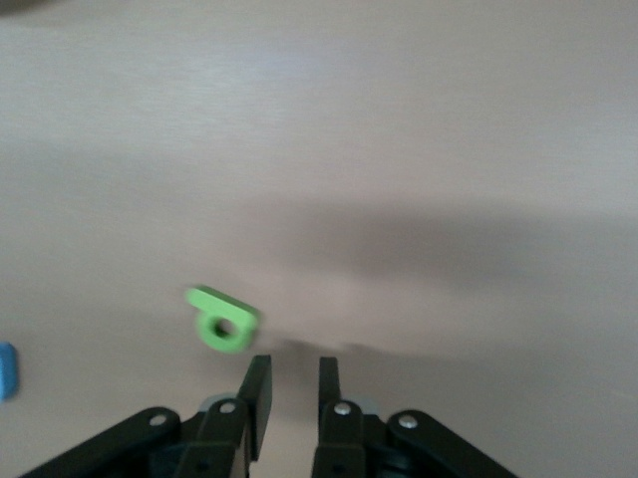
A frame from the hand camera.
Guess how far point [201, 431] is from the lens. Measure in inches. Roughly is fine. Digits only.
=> 4
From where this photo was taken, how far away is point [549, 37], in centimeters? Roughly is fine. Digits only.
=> 15
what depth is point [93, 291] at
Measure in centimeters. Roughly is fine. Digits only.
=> 19
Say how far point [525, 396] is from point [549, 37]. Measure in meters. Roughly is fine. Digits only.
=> 0.16
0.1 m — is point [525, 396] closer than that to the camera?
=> no
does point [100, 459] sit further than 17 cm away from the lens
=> no
